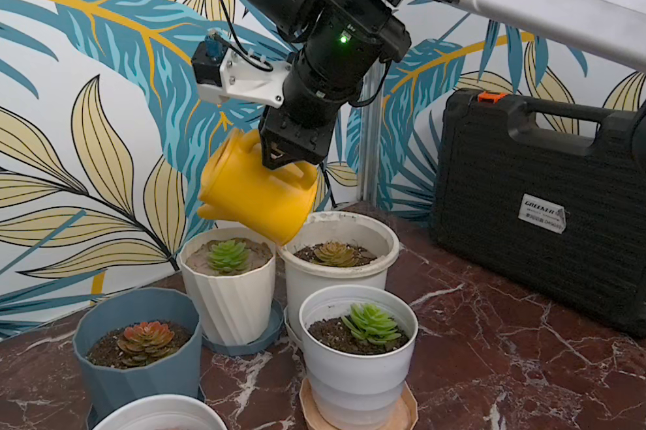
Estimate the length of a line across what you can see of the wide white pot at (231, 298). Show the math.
Actual span ~ 11.9 cm
Edge pixels: (185, 286), (274, 286)
Span in the image = 274 - 185 = 89 px
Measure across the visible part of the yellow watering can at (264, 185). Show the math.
Actual span ~ 13.2 cm
Edge pixels: (206, 165), (313, 203)
Span in the image = sqrt((313 - 206)**2 + (203 - 165)**2) = 114 px
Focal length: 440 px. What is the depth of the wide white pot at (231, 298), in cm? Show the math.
Depth = focal length * actual span / span in the image = 440 * 11.9 / 89 = 58.8 cm
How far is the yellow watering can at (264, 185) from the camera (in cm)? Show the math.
Depth = focal length * actual span / span in the image = 440 * 13.2 / 114 = 50.9 cm
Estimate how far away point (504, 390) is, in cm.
55.0
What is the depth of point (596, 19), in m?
0.297
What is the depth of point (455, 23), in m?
0.855
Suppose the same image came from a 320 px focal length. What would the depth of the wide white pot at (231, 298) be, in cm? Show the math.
Depth = focal length * actual span / span in the image = 320 * 11.9 / 89 = 42.8 cm
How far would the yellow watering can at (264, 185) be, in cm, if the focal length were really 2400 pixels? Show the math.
Depth = focal length * actual span / span in the image = 2400 * 13.2 / 114 = 277.9 cm
